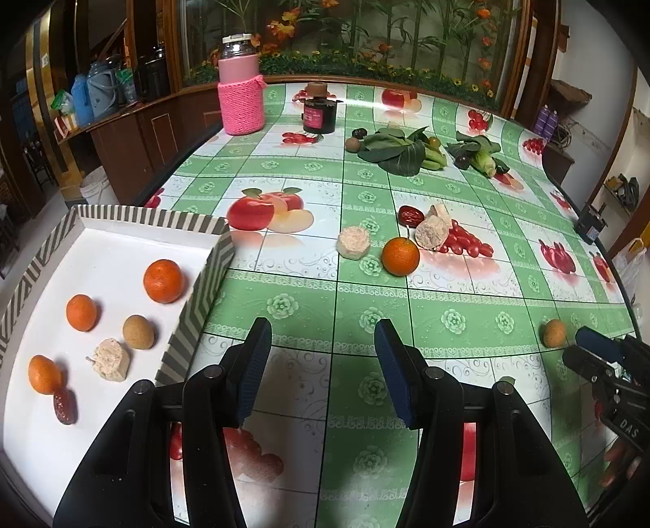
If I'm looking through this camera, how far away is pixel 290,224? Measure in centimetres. The camera is separated from pixel 290,224 by 23.6cm.
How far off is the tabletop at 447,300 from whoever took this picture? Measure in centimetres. The scene depth at the tabletop at 447,300 is 19.0cm.
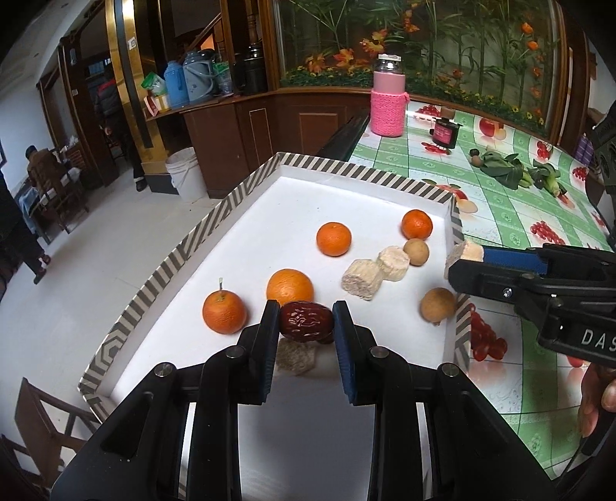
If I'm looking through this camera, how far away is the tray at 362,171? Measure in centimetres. The camera is separated from the tray at 362,171 by 26.1cm.
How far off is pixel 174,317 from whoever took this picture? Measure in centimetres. The scene depth at pixel 174,317 is 16.7cm.
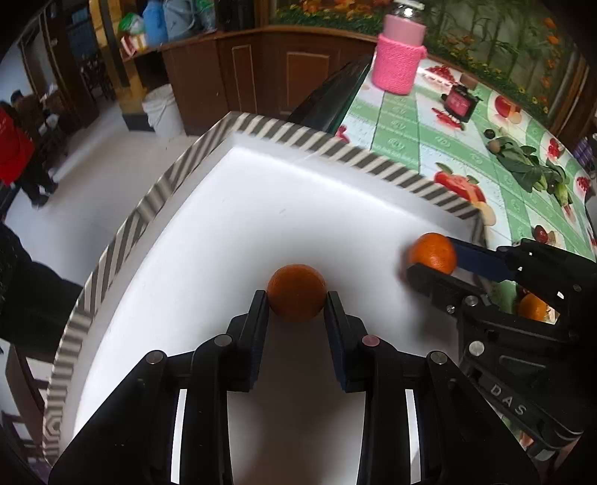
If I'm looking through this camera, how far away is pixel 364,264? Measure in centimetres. The camera is separated from pixel 364,264 by 14.8cm.
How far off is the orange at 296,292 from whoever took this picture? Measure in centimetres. The scene depth at the orange at 296,292 is 11.0cm.
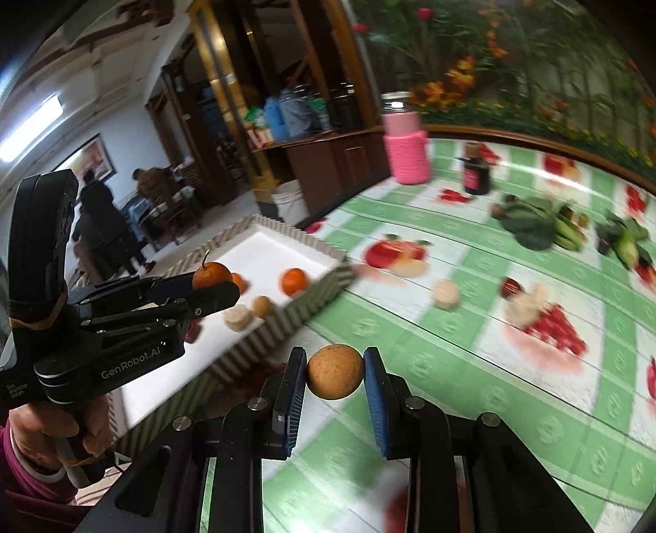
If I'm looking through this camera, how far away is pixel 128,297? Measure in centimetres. The camera is separated from pixel 128,297 by 14.1cm.
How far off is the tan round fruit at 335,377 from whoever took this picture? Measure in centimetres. The scene depth at the tan round fruit at 335,377 is 10.5cm.
